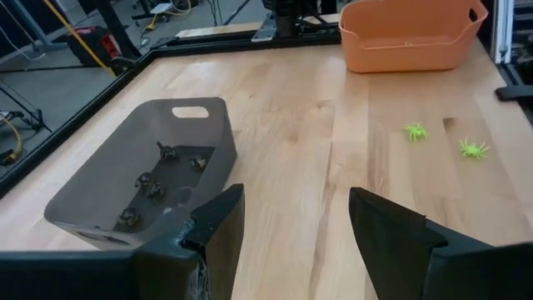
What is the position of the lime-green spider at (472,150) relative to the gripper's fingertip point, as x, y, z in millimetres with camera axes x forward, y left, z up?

[200, -226, 22]

